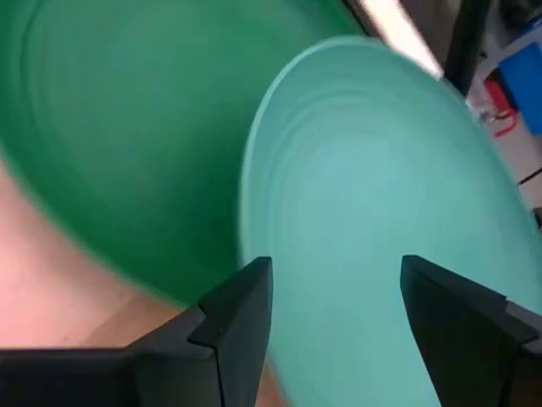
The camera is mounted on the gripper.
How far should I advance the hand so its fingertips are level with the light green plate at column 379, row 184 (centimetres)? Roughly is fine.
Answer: 9 cm.
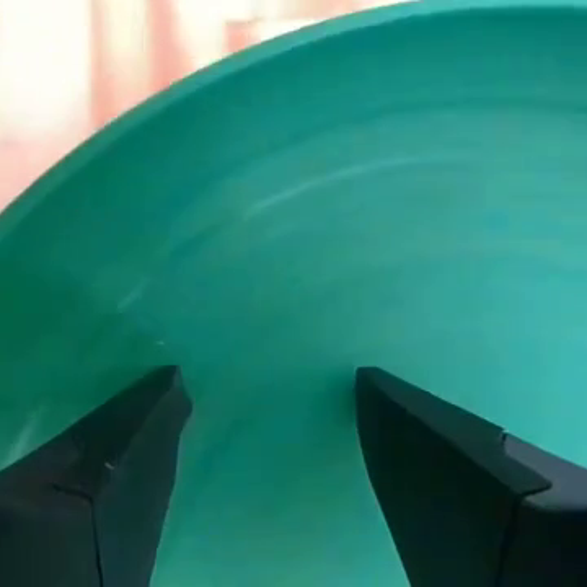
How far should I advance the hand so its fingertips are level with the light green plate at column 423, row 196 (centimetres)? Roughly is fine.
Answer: 2 cm.
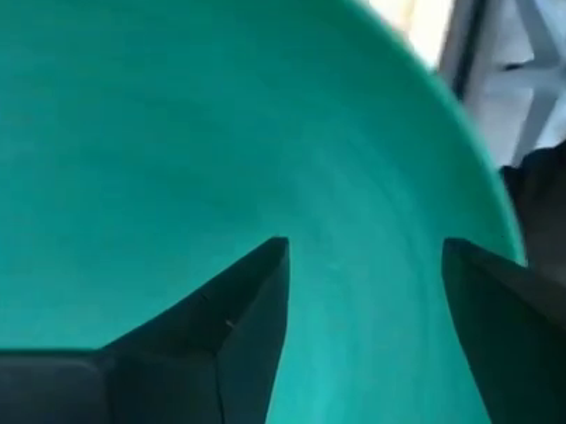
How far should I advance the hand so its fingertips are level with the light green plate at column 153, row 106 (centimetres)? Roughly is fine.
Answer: 4 cm.
